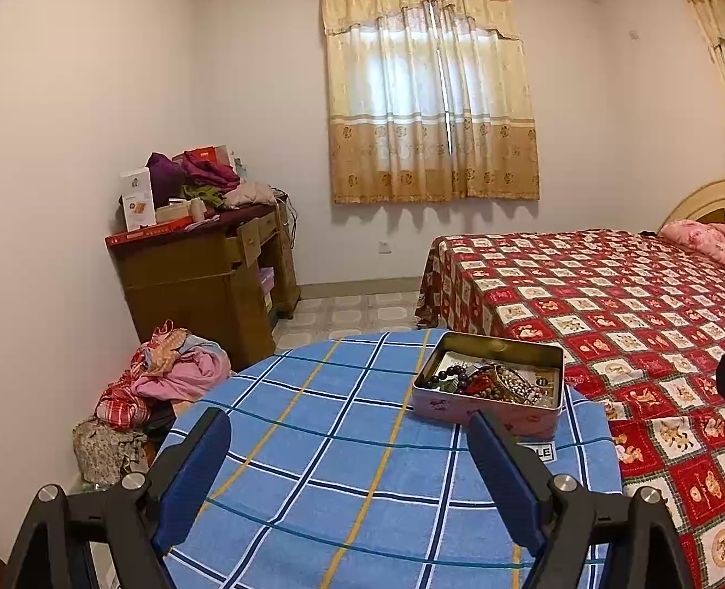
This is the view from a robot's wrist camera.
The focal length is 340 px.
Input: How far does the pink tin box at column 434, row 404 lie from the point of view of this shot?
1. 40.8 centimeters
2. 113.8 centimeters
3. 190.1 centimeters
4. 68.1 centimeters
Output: 1.
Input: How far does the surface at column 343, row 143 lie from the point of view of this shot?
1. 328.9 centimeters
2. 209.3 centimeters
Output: 2.
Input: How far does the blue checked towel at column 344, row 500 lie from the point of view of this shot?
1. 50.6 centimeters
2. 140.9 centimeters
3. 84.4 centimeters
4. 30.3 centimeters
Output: 4.
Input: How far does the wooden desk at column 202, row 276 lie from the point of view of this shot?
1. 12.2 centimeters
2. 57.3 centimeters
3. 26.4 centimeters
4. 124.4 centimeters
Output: 4.
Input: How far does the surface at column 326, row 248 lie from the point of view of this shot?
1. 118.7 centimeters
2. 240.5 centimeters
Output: 2.
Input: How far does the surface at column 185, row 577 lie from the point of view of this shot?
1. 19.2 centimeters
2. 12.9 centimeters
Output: 1.
